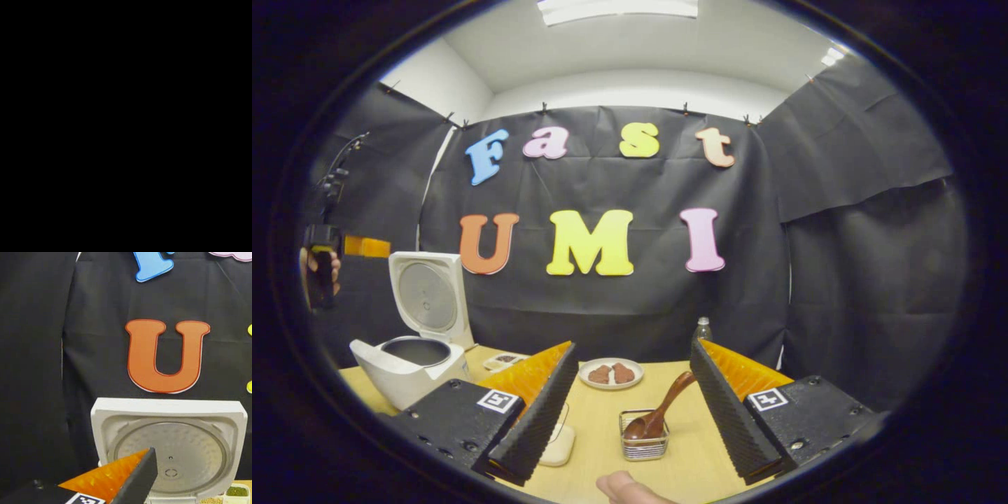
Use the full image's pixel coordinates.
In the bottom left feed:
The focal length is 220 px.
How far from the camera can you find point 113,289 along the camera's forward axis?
0.83 meters

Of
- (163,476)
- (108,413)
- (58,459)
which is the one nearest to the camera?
(108,413)

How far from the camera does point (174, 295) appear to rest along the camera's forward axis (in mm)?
758

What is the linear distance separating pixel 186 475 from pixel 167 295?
0.71 metres

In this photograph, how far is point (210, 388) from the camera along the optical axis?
0.72 metres

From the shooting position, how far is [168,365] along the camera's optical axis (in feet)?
2.52

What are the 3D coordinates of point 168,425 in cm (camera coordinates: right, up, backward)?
(5.5, -7.5, -29.2)

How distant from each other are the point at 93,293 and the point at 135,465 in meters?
0.85

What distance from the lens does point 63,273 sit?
789 mm

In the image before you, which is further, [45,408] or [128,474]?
[45,408]

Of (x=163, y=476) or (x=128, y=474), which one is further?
(x=163, y=476)

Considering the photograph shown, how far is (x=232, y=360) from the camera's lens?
691mm

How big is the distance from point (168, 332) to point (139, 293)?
0.726ft

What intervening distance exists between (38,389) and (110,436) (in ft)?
1.83

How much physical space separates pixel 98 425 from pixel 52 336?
613mm

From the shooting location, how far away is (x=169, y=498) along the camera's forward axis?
34.4 centimetres

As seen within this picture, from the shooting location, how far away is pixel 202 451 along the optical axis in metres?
0.30

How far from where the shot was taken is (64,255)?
2.510 feet

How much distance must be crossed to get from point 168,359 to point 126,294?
0.35m

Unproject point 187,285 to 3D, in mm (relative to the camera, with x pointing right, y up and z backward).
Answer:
(214, 401, -737)

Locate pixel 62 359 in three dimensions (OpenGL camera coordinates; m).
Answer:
(-0.266, 0.074, -0.869)

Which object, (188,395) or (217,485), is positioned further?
(188,395)

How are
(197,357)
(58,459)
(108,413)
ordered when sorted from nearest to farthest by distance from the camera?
1. (108,413)
2. (197,357)
3. (58,459)
